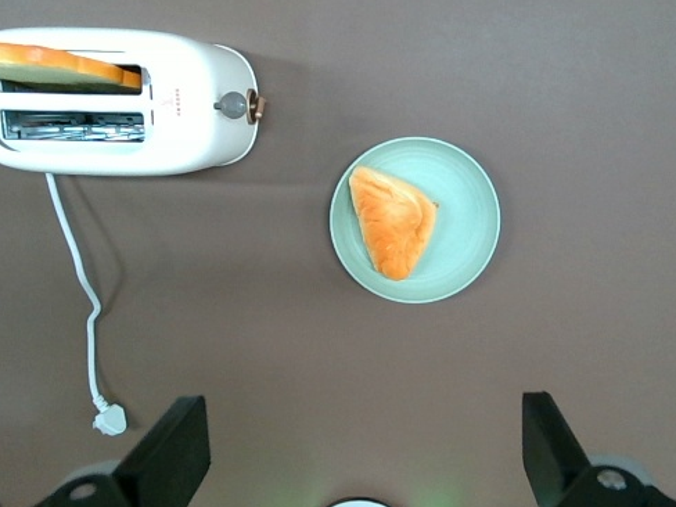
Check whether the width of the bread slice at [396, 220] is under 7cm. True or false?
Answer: false
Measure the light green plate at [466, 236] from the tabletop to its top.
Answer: 1.5cm
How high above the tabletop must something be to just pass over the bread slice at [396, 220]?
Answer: 4.6cm
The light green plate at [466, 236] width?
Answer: 19.9cm
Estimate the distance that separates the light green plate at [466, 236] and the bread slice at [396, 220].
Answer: 9.4cm
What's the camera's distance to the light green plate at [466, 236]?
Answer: 64.2cm
